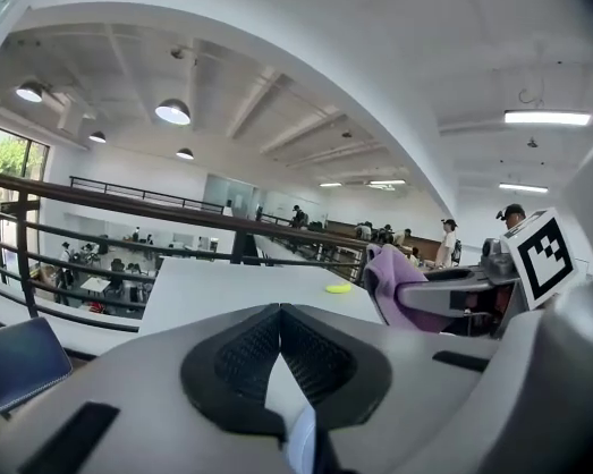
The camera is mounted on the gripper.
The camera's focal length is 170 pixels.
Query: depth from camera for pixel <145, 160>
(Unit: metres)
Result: 4.01 m
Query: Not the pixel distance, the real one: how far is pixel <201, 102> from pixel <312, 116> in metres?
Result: 3.10 m
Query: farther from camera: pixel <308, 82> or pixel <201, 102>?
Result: pixel <201, 102>
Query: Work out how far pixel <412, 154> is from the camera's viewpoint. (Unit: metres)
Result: 1.95 m
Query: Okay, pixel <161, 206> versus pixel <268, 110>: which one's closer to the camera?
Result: pixel <161, 206>
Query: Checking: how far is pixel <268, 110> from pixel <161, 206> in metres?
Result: 4.47 m
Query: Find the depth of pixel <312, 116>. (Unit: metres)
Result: 3.74 m
